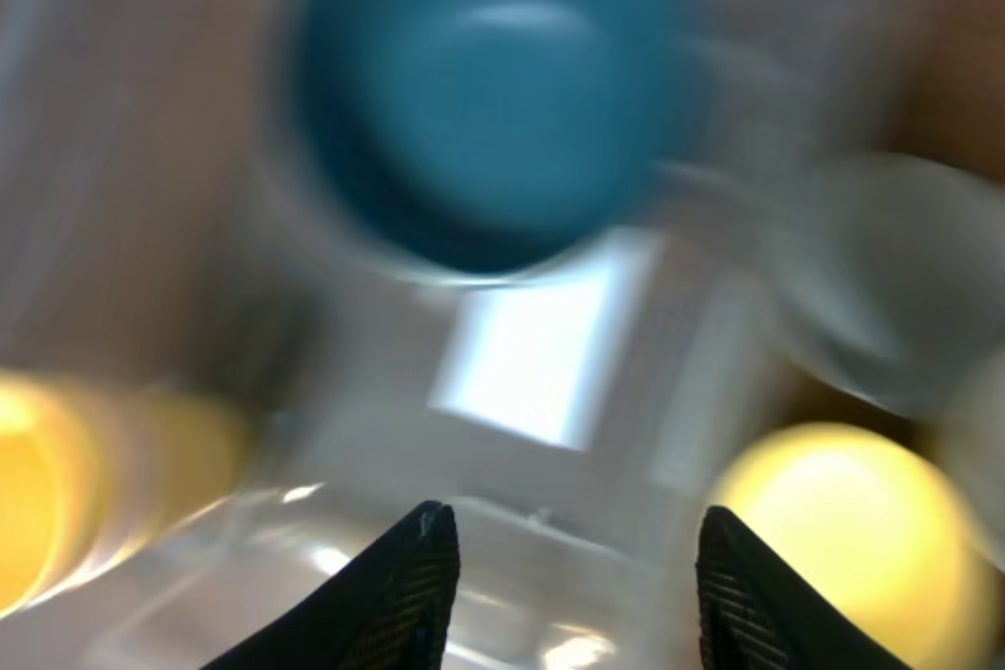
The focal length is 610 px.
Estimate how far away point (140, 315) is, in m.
0.32
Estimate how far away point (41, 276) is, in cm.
32.7
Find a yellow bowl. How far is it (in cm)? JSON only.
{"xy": [849, 505], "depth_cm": 31.4}
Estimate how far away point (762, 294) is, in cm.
33.0
